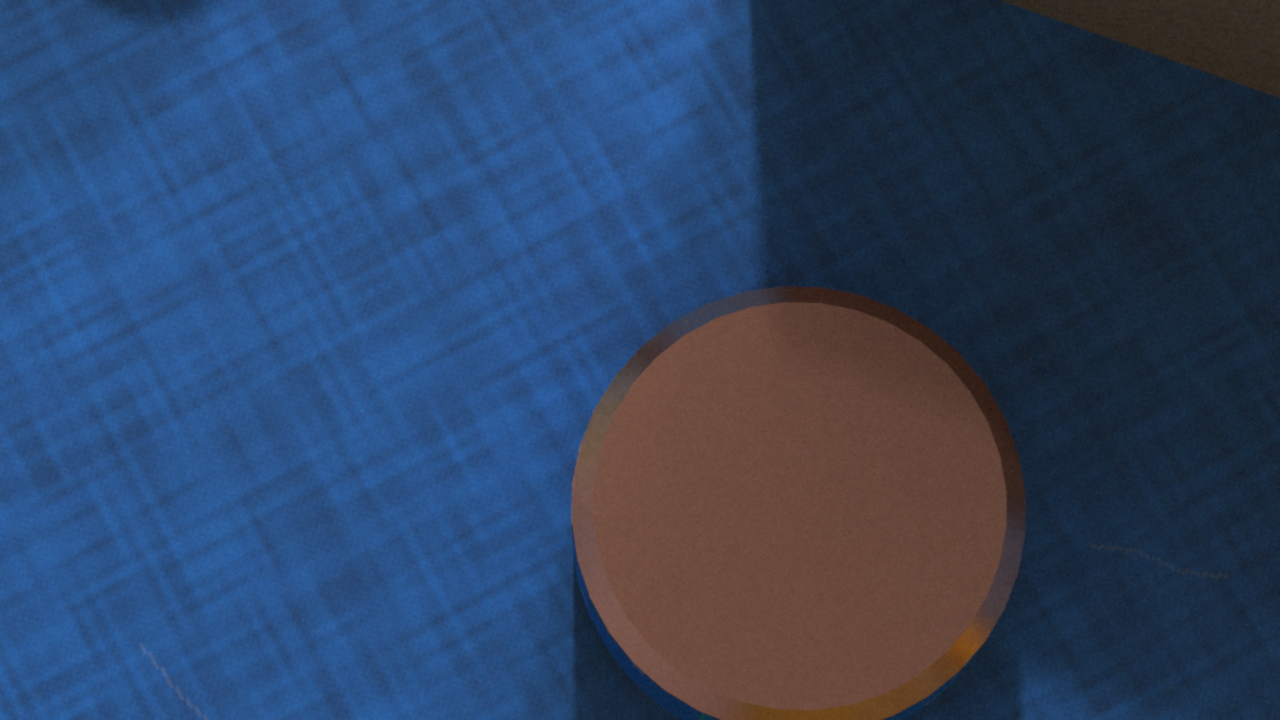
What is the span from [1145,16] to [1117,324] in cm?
6.1

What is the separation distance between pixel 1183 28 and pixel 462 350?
6.10 inches

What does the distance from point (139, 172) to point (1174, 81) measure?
0.682 ft

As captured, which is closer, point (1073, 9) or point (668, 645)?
point (668, 645)

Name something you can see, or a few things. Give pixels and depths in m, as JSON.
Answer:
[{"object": "can", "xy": [796, 511], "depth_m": 0.663}]

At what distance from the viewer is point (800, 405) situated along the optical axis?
2.191 feet

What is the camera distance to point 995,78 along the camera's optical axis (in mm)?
718

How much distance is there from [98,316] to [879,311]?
155mm

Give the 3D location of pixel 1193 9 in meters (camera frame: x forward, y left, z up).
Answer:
(0.688, -0.106, 0.067)

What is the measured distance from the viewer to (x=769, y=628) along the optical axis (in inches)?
25.94

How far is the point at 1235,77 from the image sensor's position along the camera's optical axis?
2.347 ft

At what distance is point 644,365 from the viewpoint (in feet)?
2.197

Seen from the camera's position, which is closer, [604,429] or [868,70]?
[604,429]

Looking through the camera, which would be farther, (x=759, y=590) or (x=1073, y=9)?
(x=1073, y=9)

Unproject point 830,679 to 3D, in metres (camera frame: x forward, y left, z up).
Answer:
(0.657, -0.035, -0.059)

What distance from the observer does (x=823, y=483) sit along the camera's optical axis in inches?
26.17

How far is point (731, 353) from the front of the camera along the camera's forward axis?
67.0 cm

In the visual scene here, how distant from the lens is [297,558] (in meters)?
0.696
